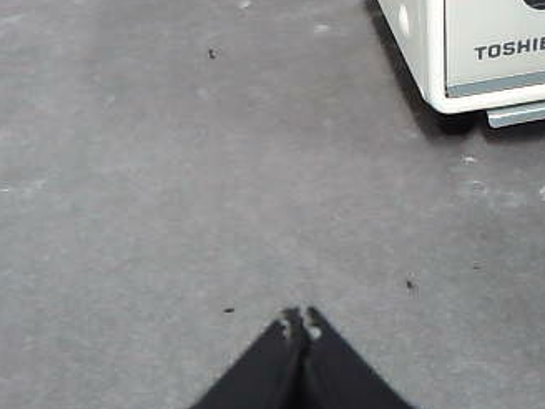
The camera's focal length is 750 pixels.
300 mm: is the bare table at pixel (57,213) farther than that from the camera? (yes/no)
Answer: Yes
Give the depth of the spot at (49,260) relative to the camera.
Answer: 346 mm
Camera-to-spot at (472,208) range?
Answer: 331 mm
